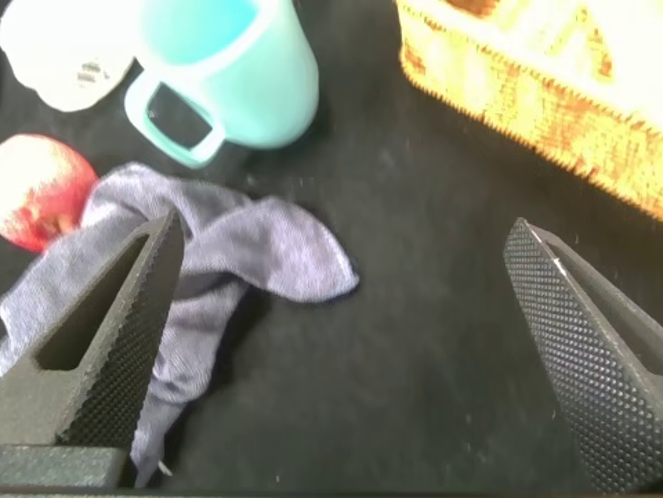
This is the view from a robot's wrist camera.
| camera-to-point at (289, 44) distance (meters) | 0.222 |
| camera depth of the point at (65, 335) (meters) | 0.084 |
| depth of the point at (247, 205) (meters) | 0.255 |
